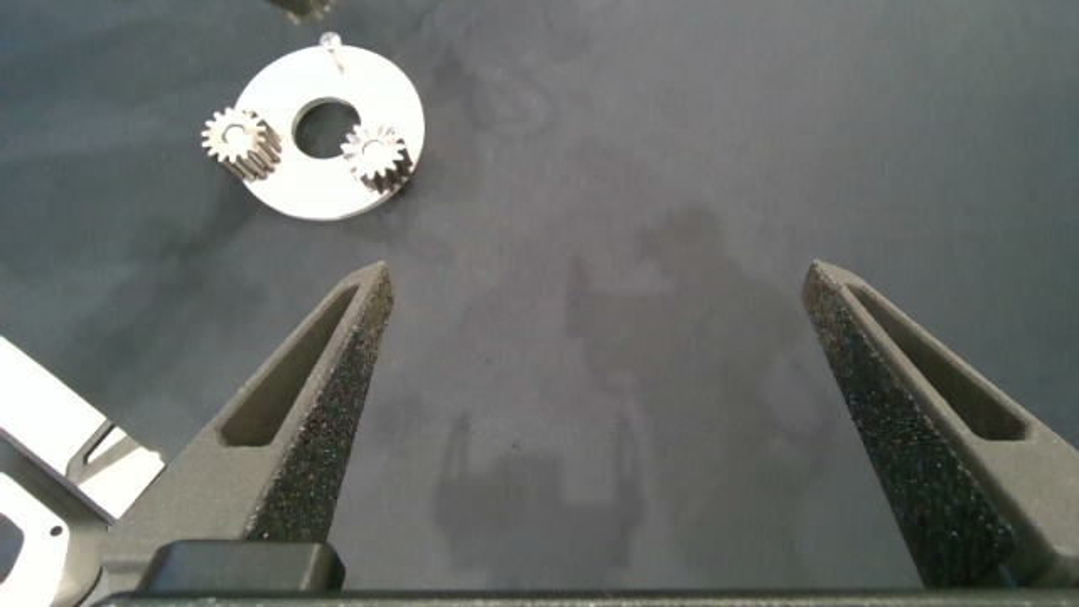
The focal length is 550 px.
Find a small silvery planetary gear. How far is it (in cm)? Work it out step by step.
Location: (241, 142)
Opposite edges: (225, 165), (260, 118)
Size in pixels = sqrt((260 - 225)**2 + (165 - 118)**2) = 59 px
Real size ~ 4.0 cm
Depth = focal length * real size / size in pixels = 550 * 4.0 / 59 = 37.3 cm
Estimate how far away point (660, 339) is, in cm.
37.3
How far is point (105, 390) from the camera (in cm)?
35.5
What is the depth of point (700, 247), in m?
0.389
